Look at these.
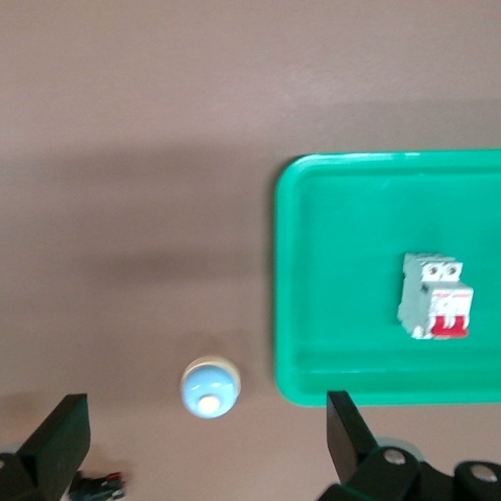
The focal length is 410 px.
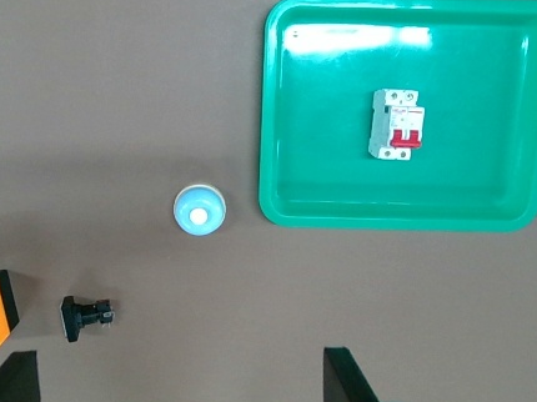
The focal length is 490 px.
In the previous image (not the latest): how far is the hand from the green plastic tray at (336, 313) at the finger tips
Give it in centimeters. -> 29.1 centimeters
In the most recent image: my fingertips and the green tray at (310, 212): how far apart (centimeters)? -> 43.5 centimeters
